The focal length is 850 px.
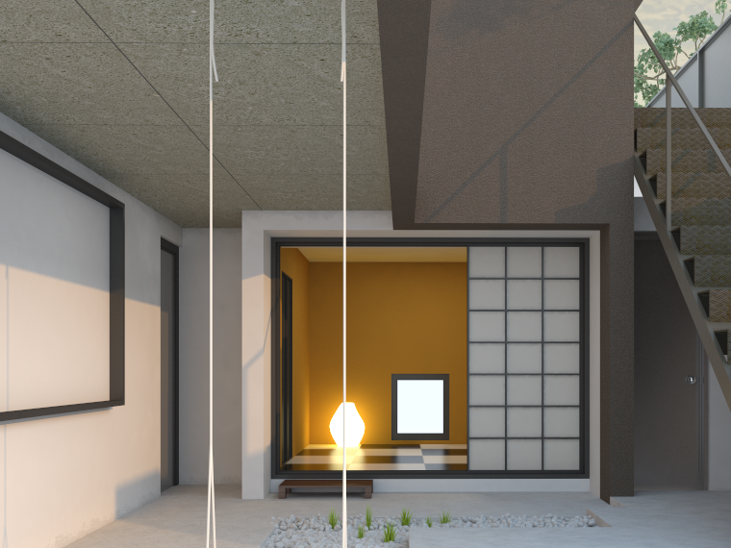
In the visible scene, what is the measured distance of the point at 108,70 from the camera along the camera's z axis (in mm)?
3585

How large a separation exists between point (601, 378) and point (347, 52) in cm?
382

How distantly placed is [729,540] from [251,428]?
3.50 metres

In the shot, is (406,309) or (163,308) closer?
(163,308)

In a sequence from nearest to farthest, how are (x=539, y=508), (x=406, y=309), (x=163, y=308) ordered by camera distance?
(x=539, y=508) → (x=163, y=308) → (x=406, y=309)

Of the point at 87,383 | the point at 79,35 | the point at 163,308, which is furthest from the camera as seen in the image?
the point at 163,308

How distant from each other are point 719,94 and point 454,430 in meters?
4.38

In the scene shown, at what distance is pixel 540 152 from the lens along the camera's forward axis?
6.21 meters

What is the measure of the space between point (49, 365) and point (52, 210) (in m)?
0.83

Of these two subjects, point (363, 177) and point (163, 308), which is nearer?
point (363, 177)

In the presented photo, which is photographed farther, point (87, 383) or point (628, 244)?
point (628, 244)

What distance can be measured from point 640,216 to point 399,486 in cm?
281

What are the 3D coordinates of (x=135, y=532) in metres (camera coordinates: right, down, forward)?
(-1.39, 1.56, 5.07)

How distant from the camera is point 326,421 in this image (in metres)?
9.51

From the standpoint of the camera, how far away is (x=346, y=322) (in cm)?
962

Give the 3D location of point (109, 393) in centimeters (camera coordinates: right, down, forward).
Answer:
(-162, 76, 542)

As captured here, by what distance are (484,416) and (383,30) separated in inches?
180

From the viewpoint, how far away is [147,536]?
16.1 feet

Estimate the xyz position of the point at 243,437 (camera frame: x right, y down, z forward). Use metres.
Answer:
(-0.92, 1.24, 6.39)

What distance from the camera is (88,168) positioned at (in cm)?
526

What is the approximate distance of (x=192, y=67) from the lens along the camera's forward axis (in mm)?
3533

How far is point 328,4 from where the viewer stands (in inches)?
115

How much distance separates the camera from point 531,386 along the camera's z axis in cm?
680
